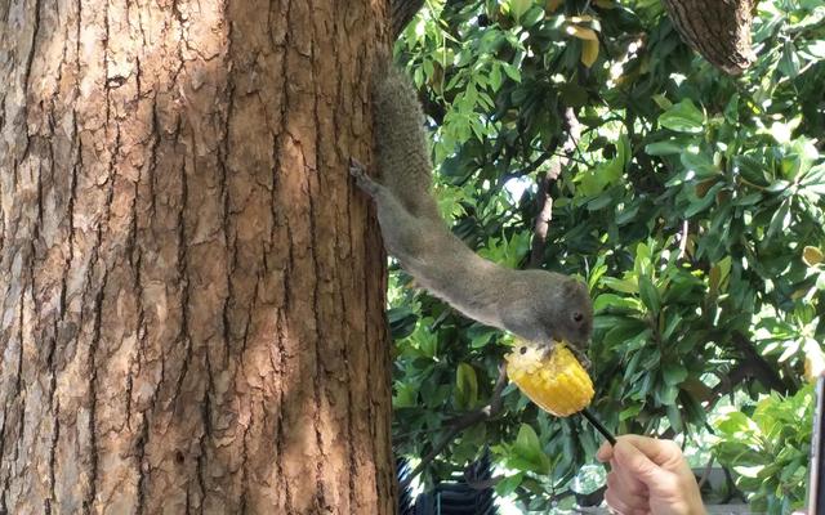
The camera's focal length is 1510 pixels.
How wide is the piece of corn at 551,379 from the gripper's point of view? 0.05 m
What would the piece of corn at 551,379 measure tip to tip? 0.07 m
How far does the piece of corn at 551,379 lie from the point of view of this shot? 1.20 m
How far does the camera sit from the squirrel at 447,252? 1.35 m
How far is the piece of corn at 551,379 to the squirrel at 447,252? 0.19 m
